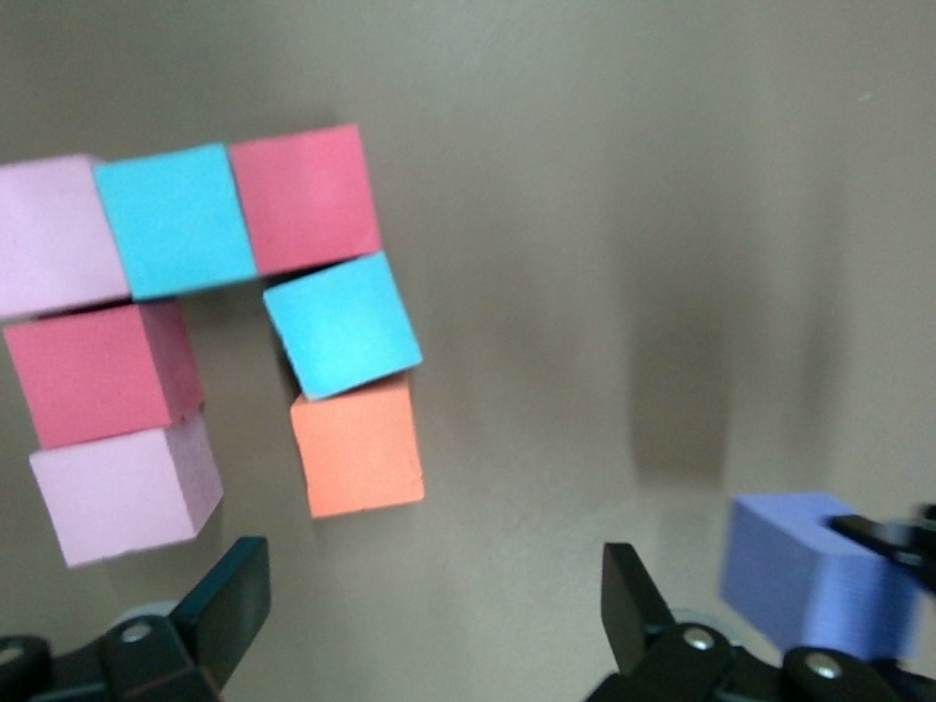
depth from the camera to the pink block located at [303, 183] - 26.1 centimeters
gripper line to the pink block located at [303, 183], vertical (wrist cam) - up by 13.3 centimeters
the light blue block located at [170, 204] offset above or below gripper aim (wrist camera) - up by 12.3 centimeters
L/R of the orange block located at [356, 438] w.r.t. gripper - left
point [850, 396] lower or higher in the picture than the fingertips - higher
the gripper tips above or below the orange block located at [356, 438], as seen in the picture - below
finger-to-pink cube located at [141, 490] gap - 18.7 centimeters
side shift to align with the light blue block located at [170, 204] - left by 12.7 centimeters
